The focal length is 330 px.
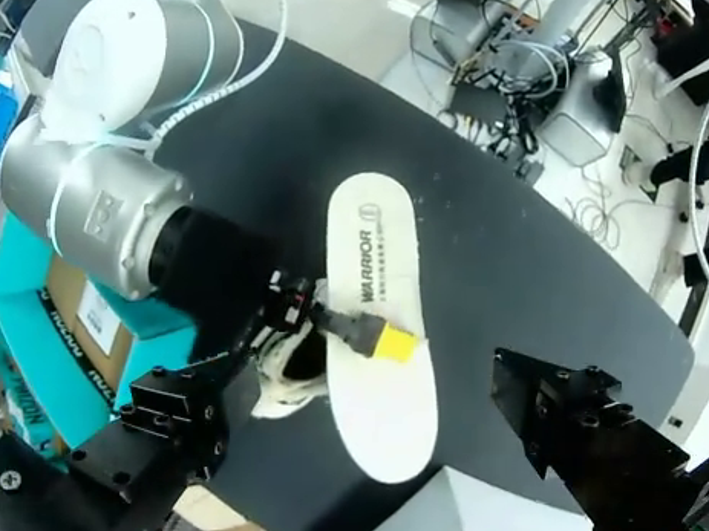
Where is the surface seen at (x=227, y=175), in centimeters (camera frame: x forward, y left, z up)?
(40.4, 17.4, 12.0)

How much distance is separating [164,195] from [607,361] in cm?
56.7

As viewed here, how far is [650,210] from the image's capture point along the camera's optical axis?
101.0 centimetres

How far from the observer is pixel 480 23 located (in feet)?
2.56

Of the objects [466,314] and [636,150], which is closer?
[466,314]

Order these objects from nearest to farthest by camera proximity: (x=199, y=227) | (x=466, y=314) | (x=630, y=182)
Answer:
(x=199, y=227)
(x=466, y=314)
(x=630, y=182)

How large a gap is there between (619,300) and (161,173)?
563 mm

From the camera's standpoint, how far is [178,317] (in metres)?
0.34

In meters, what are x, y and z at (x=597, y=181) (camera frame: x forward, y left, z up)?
(1.031, -1.008, 0.336)

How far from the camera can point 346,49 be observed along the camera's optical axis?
1.12 m

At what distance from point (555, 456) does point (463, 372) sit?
343 mm

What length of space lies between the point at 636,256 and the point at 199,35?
1606mm

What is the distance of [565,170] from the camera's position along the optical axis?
102.3 centimetres

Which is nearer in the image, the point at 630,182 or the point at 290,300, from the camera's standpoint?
the point at 290,300

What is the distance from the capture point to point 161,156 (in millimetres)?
414

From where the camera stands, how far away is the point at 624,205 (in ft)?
3.37

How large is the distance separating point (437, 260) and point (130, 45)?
1.219 ft

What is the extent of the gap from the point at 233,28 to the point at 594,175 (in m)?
1.38

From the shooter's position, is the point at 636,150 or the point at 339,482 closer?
the point at 339,482

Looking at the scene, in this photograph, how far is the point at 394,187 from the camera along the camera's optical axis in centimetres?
23.8

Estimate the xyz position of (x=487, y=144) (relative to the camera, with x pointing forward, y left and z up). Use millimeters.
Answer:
(988, -455, 412)

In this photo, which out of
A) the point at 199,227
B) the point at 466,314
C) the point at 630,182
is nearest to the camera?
the point at 199,227

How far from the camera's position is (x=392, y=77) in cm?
102.8
